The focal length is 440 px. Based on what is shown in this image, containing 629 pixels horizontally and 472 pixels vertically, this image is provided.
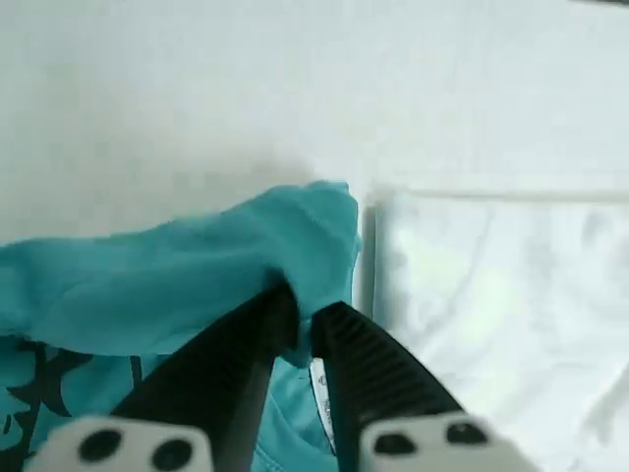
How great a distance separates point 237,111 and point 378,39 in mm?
94

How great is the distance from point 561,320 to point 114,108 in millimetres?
264

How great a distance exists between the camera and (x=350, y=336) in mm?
112

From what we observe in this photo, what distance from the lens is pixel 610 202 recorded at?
10.03 inches

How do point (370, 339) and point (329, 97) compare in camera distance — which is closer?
point (370, 339)

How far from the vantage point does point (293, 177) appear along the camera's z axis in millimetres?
248

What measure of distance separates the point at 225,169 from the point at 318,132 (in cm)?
5.7

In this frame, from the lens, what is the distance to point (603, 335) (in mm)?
226

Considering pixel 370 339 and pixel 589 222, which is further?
pixel 589 222

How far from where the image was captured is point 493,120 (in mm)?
259

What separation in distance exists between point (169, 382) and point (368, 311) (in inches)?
6.24

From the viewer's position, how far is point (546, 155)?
0.26 metres

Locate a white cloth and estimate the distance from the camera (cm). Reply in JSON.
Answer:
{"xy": [490, 296], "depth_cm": 22.7}

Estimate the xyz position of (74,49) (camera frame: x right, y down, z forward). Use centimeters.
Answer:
(-14.1, -10.5, 25.0)

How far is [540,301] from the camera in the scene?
0.749 feet

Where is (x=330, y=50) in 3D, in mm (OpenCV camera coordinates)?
(4, -109, 260)

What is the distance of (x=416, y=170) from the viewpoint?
252 millimetres
